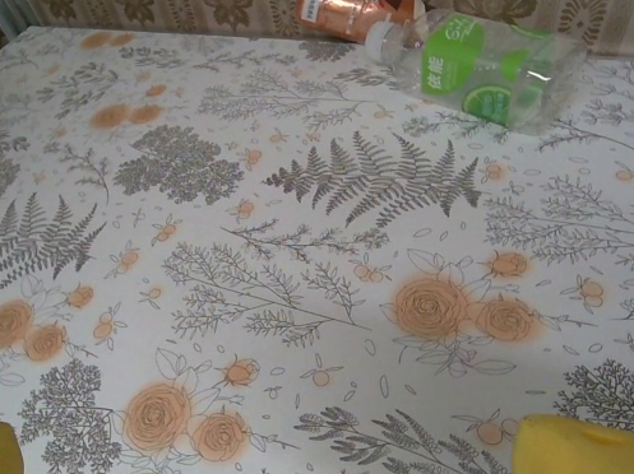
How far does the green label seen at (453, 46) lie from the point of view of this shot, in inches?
approx. 14.1 inches
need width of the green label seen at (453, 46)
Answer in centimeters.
approx. 3.9 centimeters
